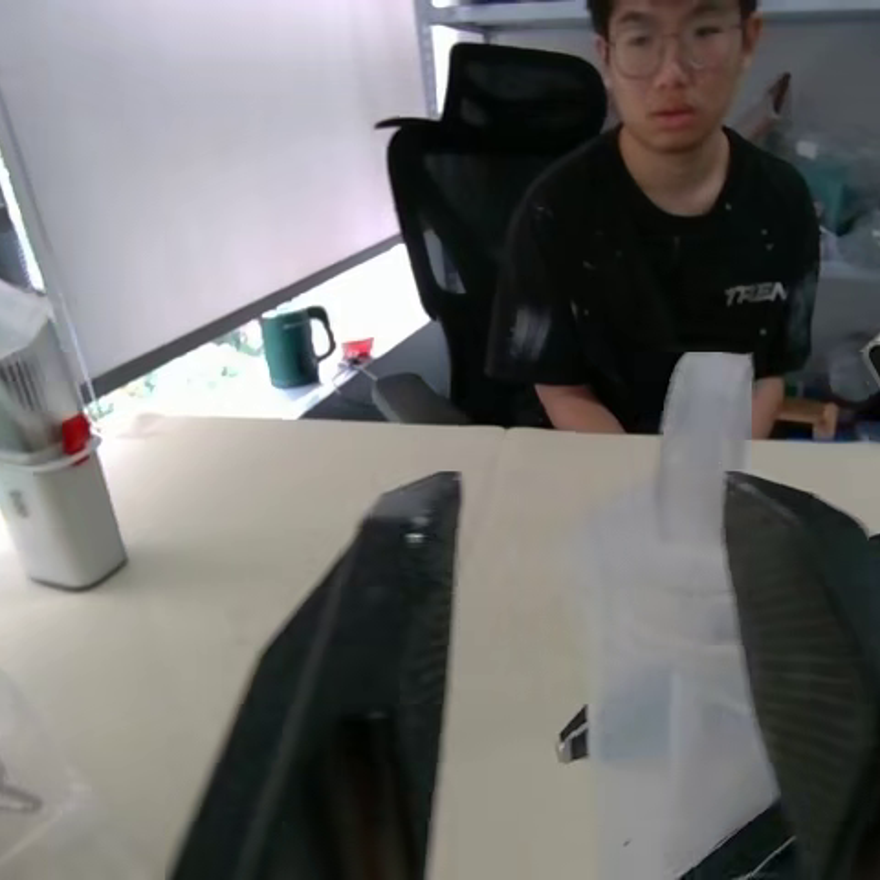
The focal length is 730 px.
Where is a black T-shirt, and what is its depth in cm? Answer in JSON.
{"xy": [660, 275], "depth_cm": 91.8}
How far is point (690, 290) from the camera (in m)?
0.94
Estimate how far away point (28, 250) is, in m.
0.87
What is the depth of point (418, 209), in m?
1.22
